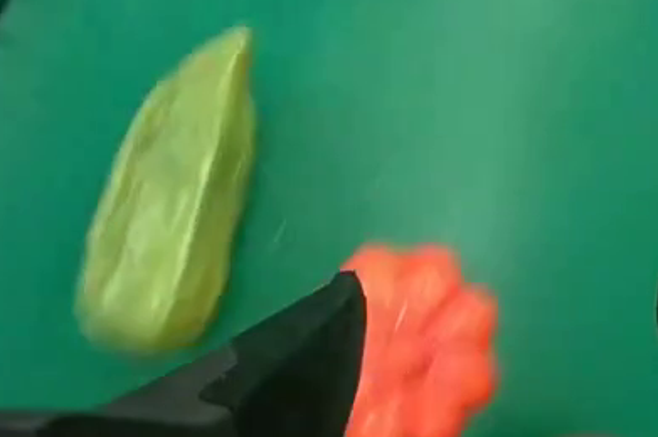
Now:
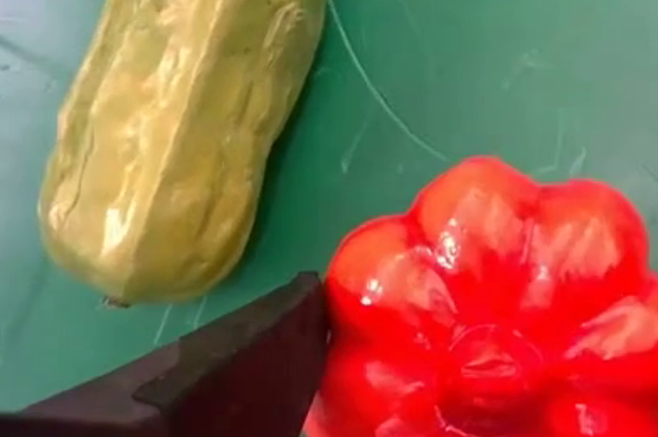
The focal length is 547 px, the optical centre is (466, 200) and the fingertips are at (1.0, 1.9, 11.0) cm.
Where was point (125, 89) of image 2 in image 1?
[145, 220]
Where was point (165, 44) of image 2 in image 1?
[172, 190]
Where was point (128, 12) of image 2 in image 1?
[143, 171]
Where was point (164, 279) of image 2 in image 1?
[177, 336]
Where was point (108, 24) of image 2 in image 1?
[125, 177]
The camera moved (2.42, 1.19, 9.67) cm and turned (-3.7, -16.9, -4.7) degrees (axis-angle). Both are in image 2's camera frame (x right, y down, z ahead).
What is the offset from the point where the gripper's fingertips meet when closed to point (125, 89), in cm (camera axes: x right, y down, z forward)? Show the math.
In image 1: (145, 220)
Lens distortion: small
Corrected for the turn = (145, 220) rotated by (3.7, 16.9, 4.7) degrees = (335, 167)
Parallax in x = 335 - 125 = 210 px
Pixels from centre = 335 - 466 = -131 px
Depth = (focal length · move right - pixels from centre · move ahead) / parallax = (547 · 2.42 - (-131) · 9.67) / 210 = (1323.74 - (-1266.77)) / 210 = 2590.51 / 210 = 12.3 cm
Right of the camera = (x - centre x) · depth / focal length = (125 - 466) · 12.3 / 547 = -7.7 cm
Down from the camera = (y - centre y) · depth / focal length = (89 - 200) · 12.3 / 547 = -2.5 cm
Offset = (right, down, depth) - fingertips = (-7.7, -2.5, 12.3) - (1.0, 1.9, 11.0) = (-8.7, -4.4, 1.3) cm
Between the fingers? no
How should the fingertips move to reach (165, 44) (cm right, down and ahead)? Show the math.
In image 1: (172, 190)
Lens distortion: small
Corrected for the turn = (172, 190) rotated by (3.7, 16.9, 4.7) degrees = (358, 142)
Parallax in x = 358 - 165 = 193 px
Pixels from centre = 358 - 466 = -108 px
Depth = (focal length · move right - pixels from centre · move ahead) / parallax = (547 · 2.42 - (-108) · 9.67) / 193 = (1323.74 - (-1044.36)) / 193 = 2368.1 / 193 = 12.3 cm
Right of the camera = (x - centre x) · depth / focal length = (165 - 466) · 12.3 / 547 = -6.8 cm
Down from the camera = (y - centre y) · depth / focal length = (44 - 200) · 12.3 / 547 = -3.5 cm
Offset = (right, down, depth) - fingertips = (-6.8, -3.5, 12.3) - (1.0, 1.9, 11.0) = (-7.8, -5.4, 1.3) cm
Between the fingers? no
